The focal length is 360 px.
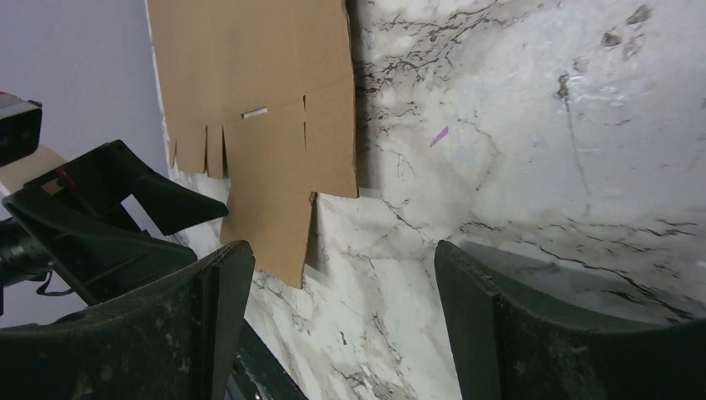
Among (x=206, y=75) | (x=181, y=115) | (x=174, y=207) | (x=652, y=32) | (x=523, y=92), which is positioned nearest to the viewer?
(x=652, y=32)

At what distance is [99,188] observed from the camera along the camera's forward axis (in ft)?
1.014

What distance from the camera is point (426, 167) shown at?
0.517 feet

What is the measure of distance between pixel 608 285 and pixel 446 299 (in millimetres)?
49

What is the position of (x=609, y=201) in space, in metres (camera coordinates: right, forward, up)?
(0.073, 0.104, 0.000)

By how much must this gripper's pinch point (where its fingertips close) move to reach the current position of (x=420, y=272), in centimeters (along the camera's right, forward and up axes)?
(3.6, 2.2, -1.5)

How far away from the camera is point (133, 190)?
335 mm

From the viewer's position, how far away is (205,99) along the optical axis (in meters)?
0.413

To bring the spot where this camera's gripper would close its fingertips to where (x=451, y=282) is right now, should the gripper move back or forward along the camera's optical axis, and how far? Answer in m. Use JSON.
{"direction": "back", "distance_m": 0.028}

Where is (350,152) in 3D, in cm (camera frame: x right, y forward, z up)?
(-0.2, 19.0, 2.6)

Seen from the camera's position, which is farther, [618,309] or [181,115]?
[181,115]

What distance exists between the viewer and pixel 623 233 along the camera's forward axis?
10.2cm

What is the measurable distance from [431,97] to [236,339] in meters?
0.120

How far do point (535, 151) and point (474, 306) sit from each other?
0.056 metres

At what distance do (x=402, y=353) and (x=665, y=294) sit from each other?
12.5 cm

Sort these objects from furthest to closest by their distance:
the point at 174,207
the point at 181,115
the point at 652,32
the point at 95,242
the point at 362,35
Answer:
the point at 181,115, the point at 174,207, the point at 95,242, the point at 362,35, the point at 652,32

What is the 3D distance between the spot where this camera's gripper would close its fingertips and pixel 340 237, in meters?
0.074

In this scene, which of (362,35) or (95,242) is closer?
(362,35)

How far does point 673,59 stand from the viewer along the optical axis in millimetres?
87

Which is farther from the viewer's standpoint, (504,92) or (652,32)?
(504,92)

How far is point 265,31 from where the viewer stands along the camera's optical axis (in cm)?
25.9

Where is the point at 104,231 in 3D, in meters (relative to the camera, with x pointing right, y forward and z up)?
(-0.182, 0.259, -0.021)

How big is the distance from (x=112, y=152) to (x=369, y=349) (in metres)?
0.285

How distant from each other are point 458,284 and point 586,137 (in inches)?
2.29

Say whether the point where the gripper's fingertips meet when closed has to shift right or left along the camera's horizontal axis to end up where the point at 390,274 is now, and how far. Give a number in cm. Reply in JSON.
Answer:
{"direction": "right", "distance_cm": 2.3}

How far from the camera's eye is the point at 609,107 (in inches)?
3.92

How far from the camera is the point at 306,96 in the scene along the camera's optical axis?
0.732ft
